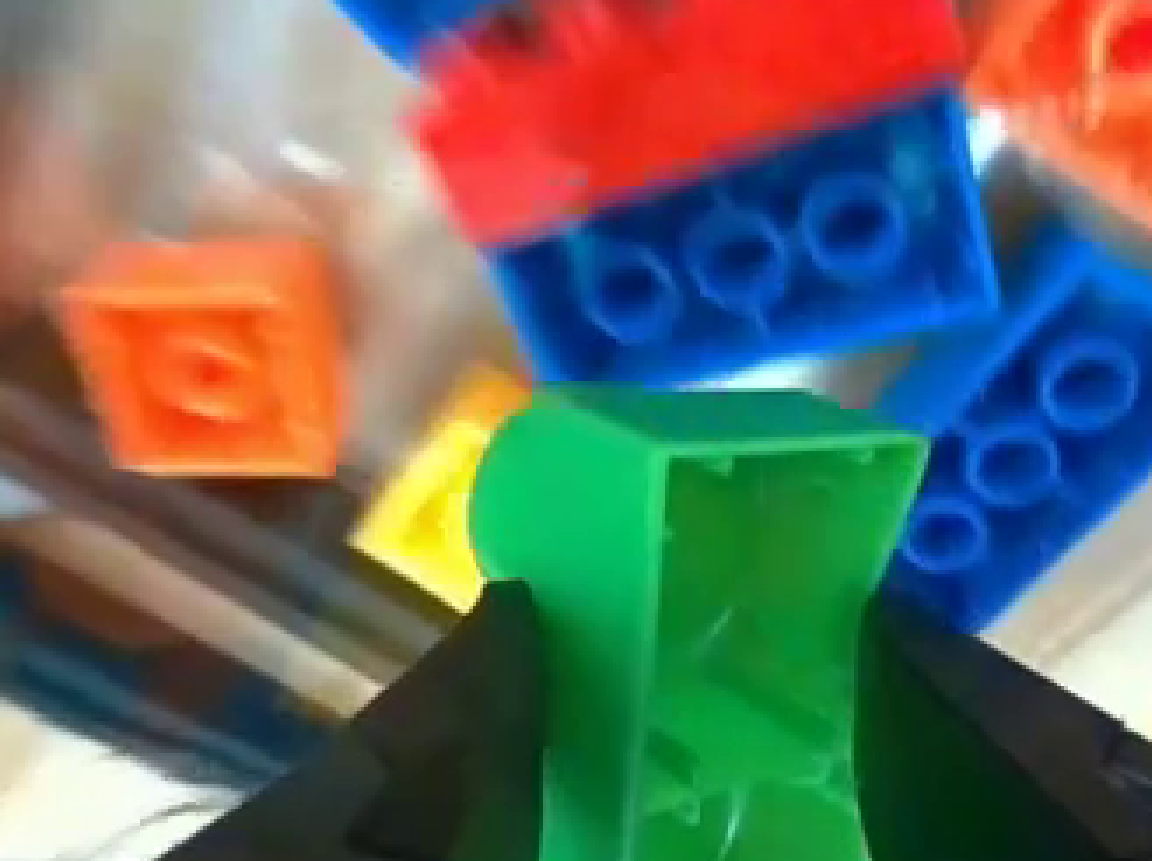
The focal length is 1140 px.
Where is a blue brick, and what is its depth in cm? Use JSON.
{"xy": [803, 253], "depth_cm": 15.5}
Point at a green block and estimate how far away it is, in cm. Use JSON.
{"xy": [695, 512], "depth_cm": 10.5}
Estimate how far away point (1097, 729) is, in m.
0.075
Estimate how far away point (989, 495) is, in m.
0.168
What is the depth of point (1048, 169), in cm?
16.7
